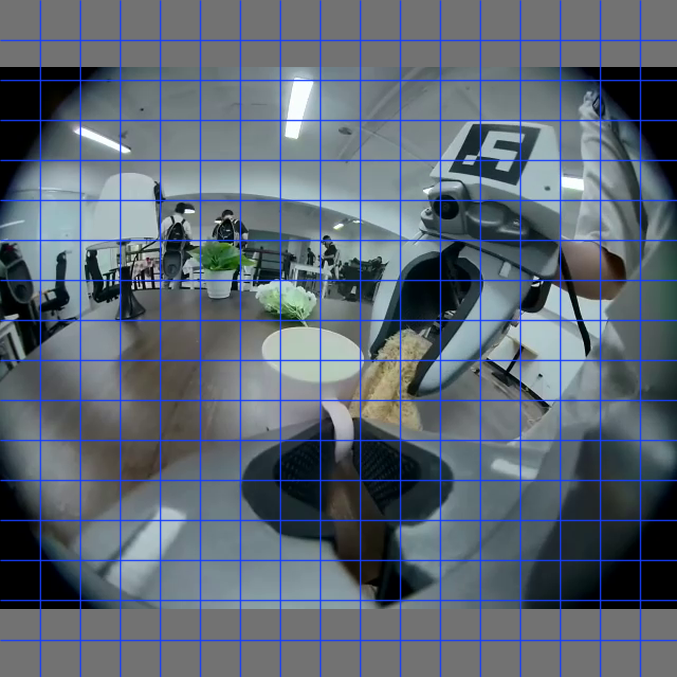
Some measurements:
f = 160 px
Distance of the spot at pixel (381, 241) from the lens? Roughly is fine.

around 408 cm

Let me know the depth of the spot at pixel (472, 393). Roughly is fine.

around 27 cm

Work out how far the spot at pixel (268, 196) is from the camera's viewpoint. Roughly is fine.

around 240 cm

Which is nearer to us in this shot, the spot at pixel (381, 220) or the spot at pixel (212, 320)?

the spot at pixel (212, 320)

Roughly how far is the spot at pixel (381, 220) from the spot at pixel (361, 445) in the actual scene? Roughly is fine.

around 437 cm

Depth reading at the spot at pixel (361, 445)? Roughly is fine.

around 9 cm

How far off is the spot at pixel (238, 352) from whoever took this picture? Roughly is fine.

around 24 cm

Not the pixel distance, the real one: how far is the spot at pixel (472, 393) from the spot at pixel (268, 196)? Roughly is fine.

around 400 cm

